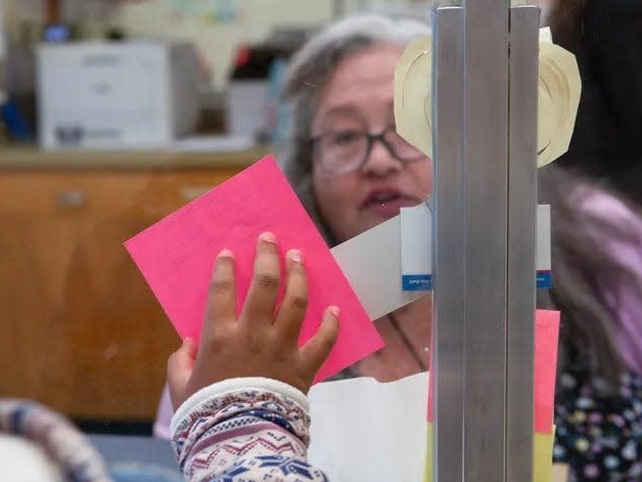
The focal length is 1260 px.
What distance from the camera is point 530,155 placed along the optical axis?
0.72 metres

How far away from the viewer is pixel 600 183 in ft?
3.02

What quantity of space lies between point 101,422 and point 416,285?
22 centimetres

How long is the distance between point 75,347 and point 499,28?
16.0 inches

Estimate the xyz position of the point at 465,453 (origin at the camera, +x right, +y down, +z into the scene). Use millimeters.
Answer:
(83, 123, 735)

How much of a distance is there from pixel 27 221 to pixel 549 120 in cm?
47

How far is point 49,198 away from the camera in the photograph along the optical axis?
1606 millimetres

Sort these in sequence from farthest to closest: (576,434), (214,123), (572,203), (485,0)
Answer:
(214,123), (576,434), (572,203), (485,0)

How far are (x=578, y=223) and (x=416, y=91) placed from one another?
20 centimetres

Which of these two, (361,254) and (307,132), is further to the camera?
(307,132)

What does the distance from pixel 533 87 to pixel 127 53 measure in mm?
2732

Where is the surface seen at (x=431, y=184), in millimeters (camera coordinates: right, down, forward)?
(64, -33, 740)

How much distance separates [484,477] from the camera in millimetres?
735

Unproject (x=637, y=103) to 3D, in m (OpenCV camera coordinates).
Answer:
(0.24, -0.10, 0.97)

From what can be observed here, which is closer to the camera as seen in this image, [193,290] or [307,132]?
[193,290]

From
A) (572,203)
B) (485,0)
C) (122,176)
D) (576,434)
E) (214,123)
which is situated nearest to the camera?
(485,0)

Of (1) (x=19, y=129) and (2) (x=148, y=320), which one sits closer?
(2) (x=148, y=320)

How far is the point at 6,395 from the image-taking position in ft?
2.54

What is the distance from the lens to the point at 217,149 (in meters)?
2.02

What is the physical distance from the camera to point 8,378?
0.97m

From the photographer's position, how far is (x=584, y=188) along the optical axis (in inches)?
34.0

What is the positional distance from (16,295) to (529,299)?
42cm

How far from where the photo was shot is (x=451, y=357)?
730mm
